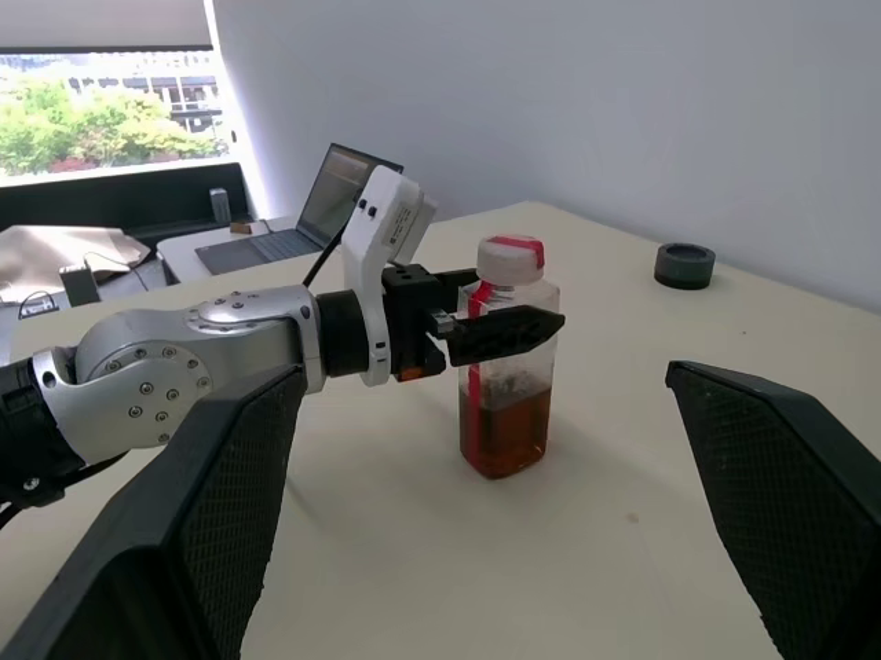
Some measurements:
Is the breadth of the cap at pixel 510,260 smaller than 9 cm? (Y/N)
=> Y
So how far away from us is the bottle at pixel 503,392 in this picture, in centimeters? Roughly is fine.
=> Close to 33 cm.
distance from camera to the cap at pixel 510,260, in centimeters? Roughly is fine.
=> About 30 cm from the camera.
